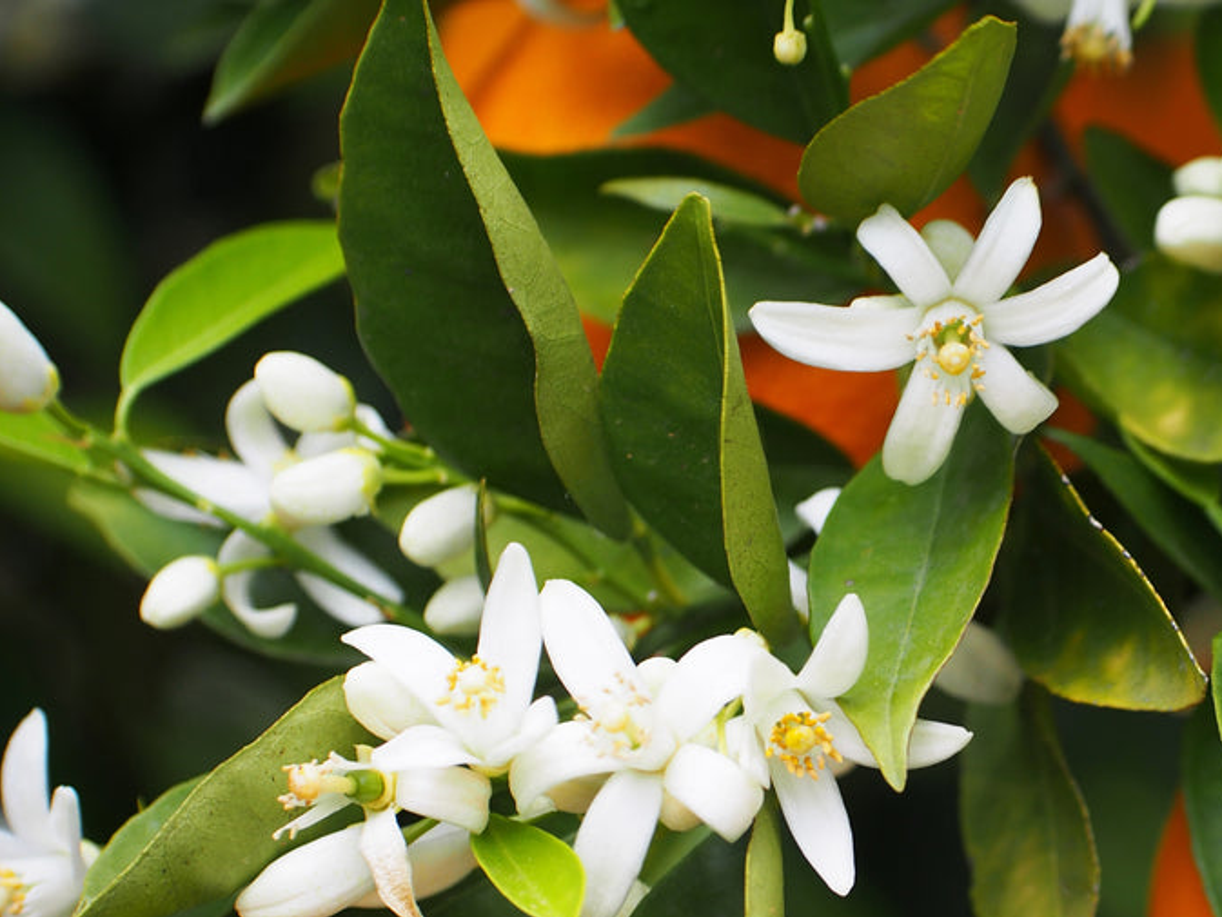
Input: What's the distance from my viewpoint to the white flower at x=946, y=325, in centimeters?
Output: approximately 28.8 cm
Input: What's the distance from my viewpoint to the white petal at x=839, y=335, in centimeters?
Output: approximately 28.4 cm
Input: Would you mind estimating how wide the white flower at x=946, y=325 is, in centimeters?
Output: approximately 3.8 cm
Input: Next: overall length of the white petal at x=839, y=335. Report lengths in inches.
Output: approximately 0.7 in
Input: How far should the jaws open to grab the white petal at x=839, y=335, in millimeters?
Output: approximately 7 mm
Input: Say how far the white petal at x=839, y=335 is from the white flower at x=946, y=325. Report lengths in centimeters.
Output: approximately 1.3 cm
